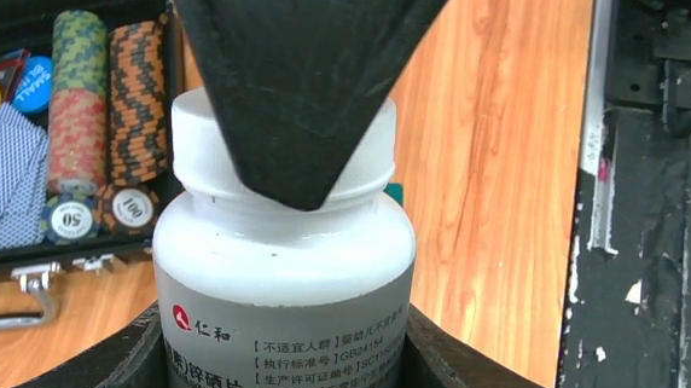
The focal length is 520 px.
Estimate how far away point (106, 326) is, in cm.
35.4
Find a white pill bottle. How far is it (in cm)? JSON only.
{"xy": [284, 285], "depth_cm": 7.9}
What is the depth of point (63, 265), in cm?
33.7
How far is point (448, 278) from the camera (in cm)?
33.3
